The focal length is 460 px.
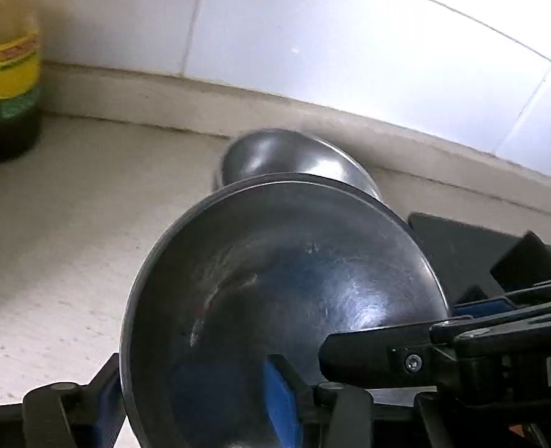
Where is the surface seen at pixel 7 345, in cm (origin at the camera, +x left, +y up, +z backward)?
(14.6, -6.6, -21.8)

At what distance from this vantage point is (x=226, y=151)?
0.297m

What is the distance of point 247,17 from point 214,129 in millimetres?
101

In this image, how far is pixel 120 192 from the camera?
0.315 meters

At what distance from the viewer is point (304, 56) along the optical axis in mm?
356

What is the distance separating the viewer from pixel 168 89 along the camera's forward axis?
1.146 feet

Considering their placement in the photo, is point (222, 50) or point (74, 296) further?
point (222, 50)

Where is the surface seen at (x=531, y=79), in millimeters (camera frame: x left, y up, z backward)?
(-251, 140, -384)

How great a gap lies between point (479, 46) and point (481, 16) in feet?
0.097

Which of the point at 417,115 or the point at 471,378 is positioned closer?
the point at 471,378

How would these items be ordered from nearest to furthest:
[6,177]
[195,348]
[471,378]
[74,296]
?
[471,378] → [195,348] → [74,296] → [6,177]

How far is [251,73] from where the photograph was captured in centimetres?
36.3

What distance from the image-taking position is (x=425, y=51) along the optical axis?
361mm

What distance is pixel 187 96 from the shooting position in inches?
14.02

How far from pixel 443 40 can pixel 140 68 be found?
251 mm

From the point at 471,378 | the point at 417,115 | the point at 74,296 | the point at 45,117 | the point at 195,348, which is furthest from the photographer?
the point at 417,115

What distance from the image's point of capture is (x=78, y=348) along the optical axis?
0.764 feet

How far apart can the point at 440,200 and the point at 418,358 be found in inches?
14.11

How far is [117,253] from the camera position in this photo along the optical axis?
0.925ft

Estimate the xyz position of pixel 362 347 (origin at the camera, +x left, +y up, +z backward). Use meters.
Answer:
(-0.025, -0.033, -0.123)

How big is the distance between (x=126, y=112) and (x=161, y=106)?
29 millimetres

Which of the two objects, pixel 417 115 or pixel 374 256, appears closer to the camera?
pixel 374 256

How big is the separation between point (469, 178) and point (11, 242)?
1.389 ft
